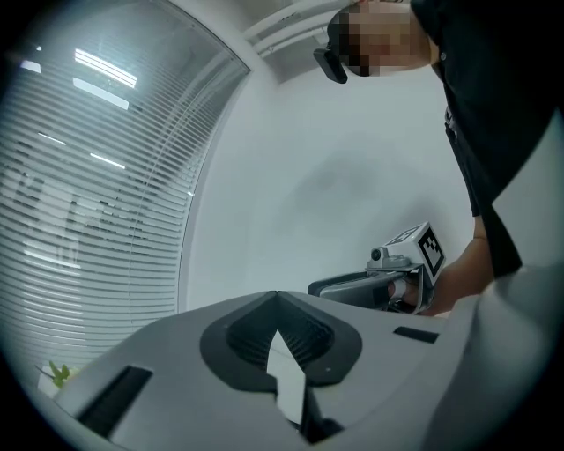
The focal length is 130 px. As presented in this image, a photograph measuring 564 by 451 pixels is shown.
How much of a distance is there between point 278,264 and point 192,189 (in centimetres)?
42.0

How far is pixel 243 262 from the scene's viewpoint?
50.0 cm

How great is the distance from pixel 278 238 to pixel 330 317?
419 mm

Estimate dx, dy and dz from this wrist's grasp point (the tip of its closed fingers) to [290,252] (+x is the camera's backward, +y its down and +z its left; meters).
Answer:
(-0.345, 0.041, -0.023)

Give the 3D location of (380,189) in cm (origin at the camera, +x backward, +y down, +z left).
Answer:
(-39.1, -12.4, -34.2)

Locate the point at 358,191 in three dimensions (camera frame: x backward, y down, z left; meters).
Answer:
(-0.418, -0.118, -0.267)

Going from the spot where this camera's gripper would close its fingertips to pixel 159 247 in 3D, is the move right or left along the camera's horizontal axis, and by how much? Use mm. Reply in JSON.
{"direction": "left", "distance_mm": 392}

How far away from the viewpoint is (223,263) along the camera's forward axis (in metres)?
0.514

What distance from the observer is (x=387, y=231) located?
1.186 ft

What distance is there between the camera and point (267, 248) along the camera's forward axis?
0.484 m

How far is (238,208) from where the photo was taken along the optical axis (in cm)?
54.6

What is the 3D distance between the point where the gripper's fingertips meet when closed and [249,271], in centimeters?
41.9

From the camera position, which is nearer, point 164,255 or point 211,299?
point 164,255

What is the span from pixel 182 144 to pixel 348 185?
2.058 ft

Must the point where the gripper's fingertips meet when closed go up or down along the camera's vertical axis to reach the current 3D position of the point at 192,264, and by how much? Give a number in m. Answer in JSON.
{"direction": "down", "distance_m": 0.088}

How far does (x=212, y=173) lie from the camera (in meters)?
0.501

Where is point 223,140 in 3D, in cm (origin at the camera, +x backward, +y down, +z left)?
(-53.6, -40.2, 27.4)

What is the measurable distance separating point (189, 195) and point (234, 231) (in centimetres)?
22.3

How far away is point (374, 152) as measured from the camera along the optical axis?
41.3 centimetres

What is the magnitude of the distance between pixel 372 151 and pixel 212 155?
0.651 metres

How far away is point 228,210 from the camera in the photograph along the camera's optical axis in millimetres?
552

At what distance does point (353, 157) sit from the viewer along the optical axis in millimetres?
442
